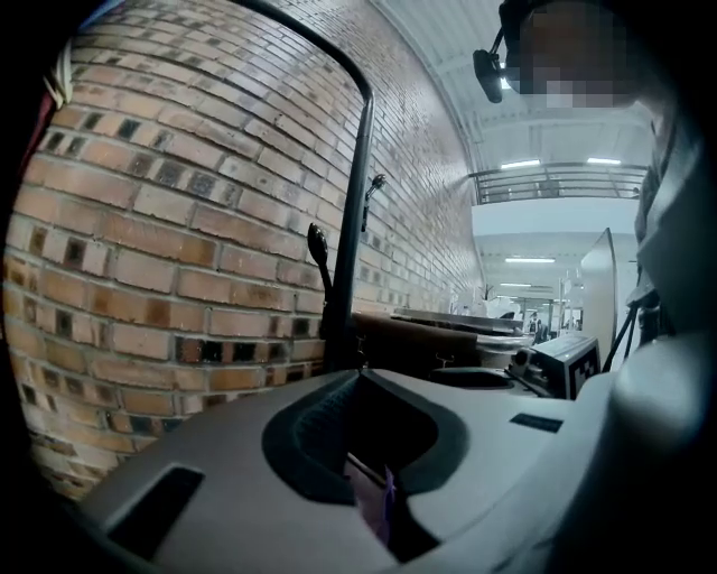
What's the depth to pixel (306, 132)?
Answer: Approximately 36.5 centimeters.
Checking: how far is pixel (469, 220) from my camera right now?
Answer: Approximately 253.0 centimeters.
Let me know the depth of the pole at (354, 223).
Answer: Approximately 19.2 centimeters.
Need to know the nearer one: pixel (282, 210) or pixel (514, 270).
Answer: Pixel (282, 210).
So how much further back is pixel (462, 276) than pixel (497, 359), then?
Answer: Approximately 165.6 centimeters.
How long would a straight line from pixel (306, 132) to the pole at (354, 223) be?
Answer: Approximately 42.0 centimeters.
